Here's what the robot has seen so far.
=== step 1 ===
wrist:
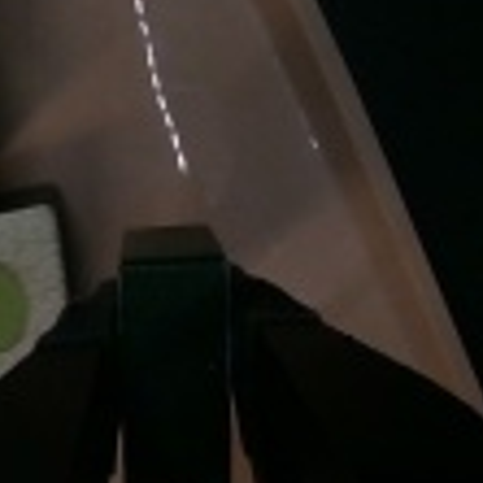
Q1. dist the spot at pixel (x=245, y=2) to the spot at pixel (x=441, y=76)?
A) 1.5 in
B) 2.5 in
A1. B

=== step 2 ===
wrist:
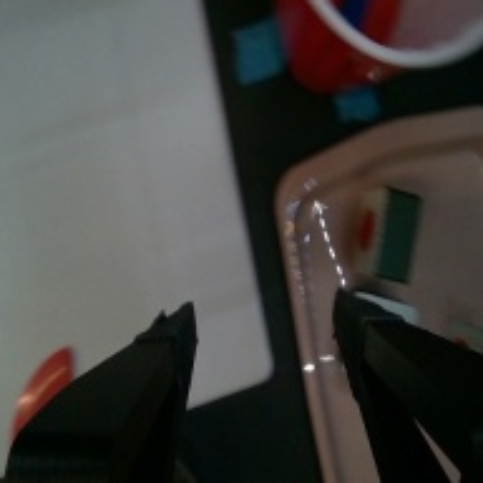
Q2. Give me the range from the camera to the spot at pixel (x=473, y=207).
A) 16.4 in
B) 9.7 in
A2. B

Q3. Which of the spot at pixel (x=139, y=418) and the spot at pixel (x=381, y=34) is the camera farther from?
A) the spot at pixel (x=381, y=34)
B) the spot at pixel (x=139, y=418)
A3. A

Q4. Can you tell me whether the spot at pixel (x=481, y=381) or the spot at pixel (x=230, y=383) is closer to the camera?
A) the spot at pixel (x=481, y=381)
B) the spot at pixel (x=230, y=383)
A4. A

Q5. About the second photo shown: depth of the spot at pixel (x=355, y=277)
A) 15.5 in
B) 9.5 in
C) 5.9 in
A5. B

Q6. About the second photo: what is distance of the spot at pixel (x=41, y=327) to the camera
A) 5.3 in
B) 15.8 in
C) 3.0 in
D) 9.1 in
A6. D

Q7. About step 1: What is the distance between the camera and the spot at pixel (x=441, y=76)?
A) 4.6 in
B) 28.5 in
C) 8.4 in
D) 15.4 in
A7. C

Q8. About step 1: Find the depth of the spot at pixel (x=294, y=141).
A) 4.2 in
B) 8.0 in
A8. B

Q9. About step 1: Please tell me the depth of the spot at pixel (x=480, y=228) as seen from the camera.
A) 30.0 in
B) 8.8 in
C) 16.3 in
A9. B

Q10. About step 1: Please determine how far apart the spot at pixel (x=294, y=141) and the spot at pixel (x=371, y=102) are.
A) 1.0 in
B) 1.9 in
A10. A

